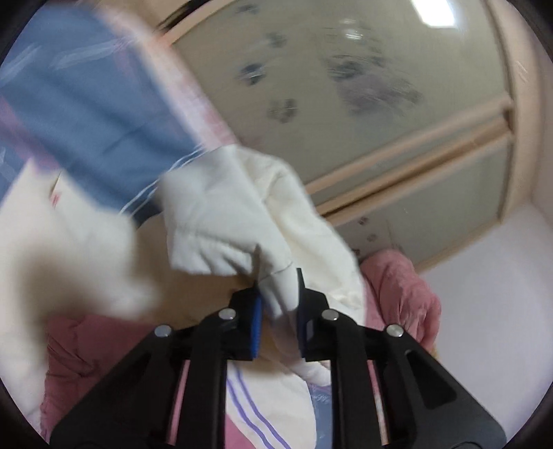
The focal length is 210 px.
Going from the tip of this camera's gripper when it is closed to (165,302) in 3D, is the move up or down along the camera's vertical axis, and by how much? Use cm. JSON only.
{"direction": "down", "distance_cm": 4.1}

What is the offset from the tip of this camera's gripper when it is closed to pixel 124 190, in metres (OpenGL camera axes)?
(-0.170, 0.068, -0.061)

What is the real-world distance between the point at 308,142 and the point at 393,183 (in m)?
0.462

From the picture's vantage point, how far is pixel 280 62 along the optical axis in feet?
1.771

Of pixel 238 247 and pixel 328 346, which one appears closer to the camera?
pixel 328 346

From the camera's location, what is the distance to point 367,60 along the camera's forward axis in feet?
1.708

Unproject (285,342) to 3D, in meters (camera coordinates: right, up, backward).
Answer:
(0.005, -0.066, -0.100)

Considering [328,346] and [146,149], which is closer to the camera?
[328,346]

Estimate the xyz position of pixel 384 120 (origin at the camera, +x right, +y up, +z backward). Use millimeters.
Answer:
(404, 374, -660)

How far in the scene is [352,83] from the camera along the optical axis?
1.910 feet

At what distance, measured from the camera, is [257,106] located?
637 millimetres

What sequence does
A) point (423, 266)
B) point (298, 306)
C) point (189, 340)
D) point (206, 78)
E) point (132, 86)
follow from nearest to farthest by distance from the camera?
point (189, 340) → point (298, 306) → point (132, 86) → point (206, 78) → point (423, 266)

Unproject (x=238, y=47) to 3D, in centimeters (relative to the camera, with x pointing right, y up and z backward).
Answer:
(-12.1, 53.9, -49.6)

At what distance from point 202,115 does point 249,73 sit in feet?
0.752

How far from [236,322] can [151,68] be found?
522 millimetres

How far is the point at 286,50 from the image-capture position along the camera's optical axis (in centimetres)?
51.1

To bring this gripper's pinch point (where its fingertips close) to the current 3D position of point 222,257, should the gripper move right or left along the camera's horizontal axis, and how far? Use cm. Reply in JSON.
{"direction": "left", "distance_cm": 2.6}

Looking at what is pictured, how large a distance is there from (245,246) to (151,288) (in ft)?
0.425

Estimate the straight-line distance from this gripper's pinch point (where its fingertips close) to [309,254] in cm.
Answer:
2.9

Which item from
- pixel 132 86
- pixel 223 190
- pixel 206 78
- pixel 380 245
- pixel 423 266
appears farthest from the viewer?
pixel 423 266

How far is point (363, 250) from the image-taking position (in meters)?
1.120

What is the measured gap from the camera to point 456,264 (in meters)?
1.116

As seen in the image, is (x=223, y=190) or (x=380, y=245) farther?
(x=380, y=245)

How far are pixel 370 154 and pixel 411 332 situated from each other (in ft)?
2.520

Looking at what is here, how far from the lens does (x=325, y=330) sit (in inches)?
2.88

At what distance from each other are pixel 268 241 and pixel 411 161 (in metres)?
0.964

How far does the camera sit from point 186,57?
496 mm
